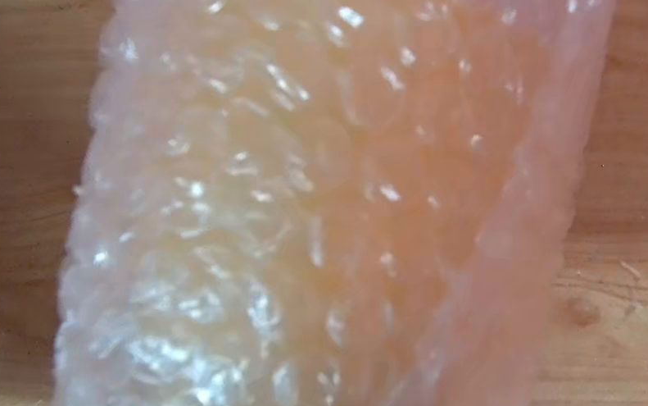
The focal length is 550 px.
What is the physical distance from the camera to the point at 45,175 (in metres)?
0.195

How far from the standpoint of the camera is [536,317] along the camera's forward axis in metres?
0.151

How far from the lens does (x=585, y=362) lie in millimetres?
150

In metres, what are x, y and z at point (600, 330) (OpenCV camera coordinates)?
(0.080, 0.034, 0.148)

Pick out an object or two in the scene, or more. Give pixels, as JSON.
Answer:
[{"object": "yellowish glass", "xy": [328, 148]}]

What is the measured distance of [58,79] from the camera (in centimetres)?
19.3

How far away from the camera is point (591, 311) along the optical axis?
0.488ft

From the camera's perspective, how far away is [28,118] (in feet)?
0.645

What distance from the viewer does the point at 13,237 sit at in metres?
0.199

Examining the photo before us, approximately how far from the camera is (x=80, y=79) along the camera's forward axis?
0.191 metres

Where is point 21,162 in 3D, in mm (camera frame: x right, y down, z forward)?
(-94, -12, 198)
